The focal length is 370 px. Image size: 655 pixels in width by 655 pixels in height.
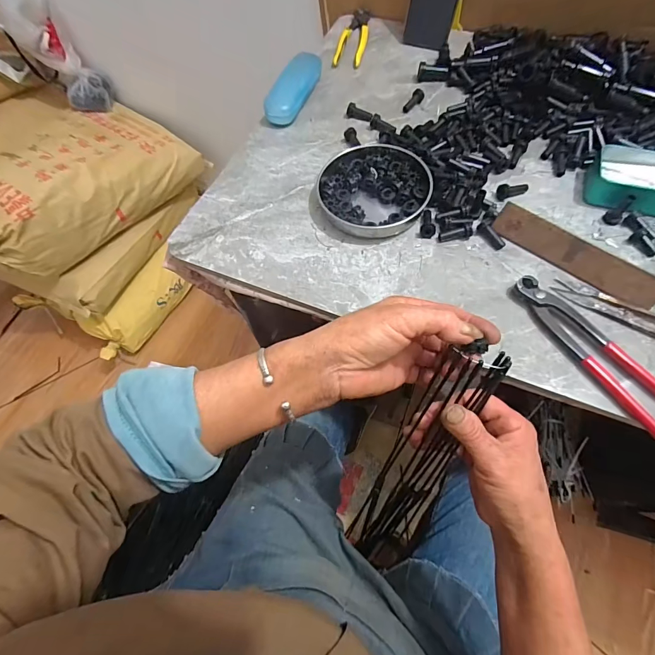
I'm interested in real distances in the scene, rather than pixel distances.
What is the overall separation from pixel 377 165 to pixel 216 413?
386 millimetres

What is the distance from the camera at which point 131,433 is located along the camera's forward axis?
0.244m

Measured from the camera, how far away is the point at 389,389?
0.294 metres

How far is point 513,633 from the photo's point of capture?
27.7 cm

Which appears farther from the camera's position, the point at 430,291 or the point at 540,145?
the point at 540,145

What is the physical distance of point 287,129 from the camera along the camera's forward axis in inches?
22.23

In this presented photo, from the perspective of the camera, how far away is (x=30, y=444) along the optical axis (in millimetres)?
234

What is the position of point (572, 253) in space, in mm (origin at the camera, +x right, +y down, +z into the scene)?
(273, -83, 410)

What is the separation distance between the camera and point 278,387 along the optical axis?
10.21 inches

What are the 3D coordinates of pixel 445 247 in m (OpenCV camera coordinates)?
(0.141, -0.096, 0.441)

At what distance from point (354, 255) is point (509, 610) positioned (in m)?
0.362

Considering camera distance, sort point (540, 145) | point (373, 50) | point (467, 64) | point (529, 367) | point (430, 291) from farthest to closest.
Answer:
point (373, 50) > point (467, 64) > point (540, 145) > point (430, 291) > point (529, 367)

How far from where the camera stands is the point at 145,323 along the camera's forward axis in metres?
1.242

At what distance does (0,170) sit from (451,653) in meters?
1.282

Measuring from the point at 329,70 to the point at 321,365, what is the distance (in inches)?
23.52

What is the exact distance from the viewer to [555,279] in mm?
413

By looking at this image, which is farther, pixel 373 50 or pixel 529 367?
pixel 373 50

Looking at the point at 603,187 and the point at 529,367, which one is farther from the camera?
the point at 603,187

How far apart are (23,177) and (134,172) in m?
0.256

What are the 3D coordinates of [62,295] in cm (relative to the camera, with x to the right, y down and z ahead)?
(-74.7, -9.2, 103.8)

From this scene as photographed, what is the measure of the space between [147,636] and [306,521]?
343mm

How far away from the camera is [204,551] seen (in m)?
0.485

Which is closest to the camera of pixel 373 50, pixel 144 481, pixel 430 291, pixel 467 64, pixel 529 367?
pixel 144 481
